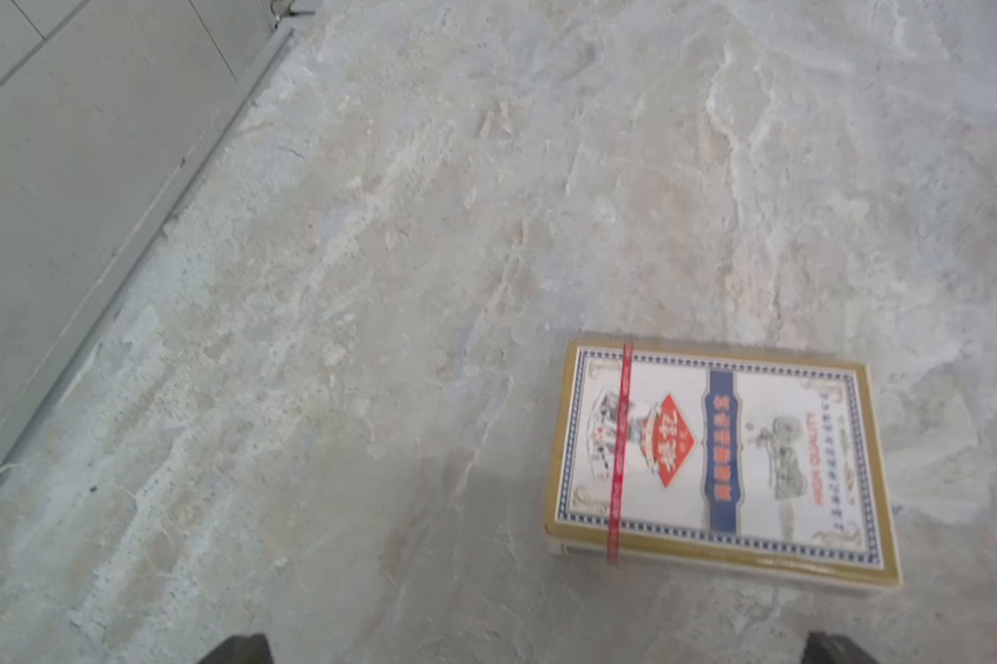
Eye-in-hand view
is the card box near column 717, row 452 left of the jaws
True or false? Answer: False
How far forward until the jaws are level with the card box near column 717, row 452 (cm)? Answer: 6.0
